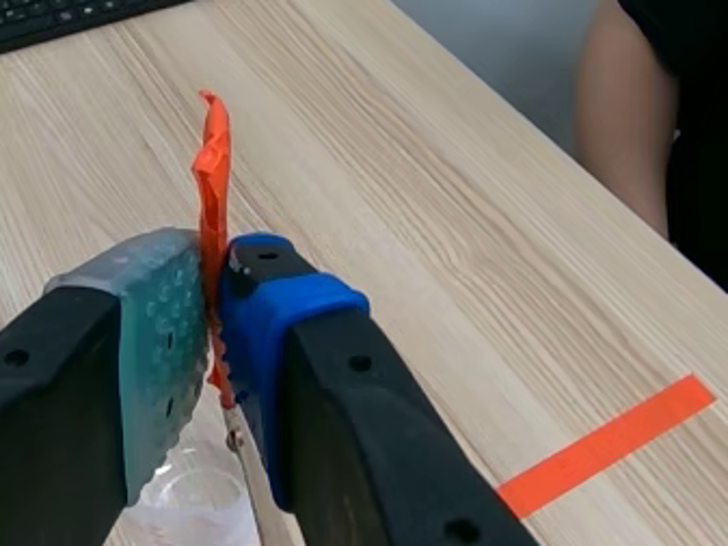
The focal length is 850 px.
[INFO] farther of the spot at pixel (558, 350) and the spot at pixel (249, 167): The spot at pixel (249, 167).
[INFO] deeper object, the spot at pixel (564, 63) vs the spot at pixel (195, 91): The spot at pixel (564, 63).
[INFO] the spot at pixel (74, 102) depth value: 0.63 metres.
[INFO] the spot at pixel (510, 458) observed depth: 0.47 metres.
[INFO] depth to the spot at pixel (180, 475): 0.45 metres.
